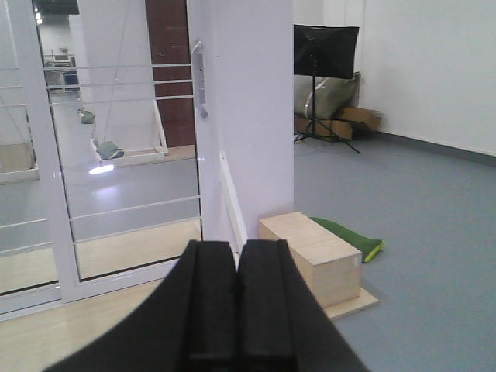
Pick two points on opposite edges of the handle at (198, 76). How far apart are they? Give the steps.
Physical size ≈ 31.9 cm
Endpoints: (196, 41), (201, 116)
Apparent size = √((201 - 196)² + (116 - 41)²) = 75 px
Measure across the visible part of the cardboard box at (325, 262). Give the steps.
Physical size ≈ 52.5 cm
Endpoints: (282, 214), (357, 297)
Apparent size = √((357 - 282)² + (297 - 214)²) = 112 px
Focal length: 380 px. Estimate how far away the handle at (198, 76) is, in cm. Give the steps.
Distance = focal length × physical size / apparent size = 380 × 31.9 / 75 = 161.6 cm
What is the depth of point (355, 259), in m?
1.568
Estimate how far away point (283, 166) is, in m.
1.956
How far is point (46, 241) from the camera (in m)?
1.514
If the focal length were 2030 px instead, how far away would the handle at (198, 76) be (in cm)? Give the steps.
Distance = focal length × physical size / apparent size = 2030 × 31.9 / 75 = 863.4 cm
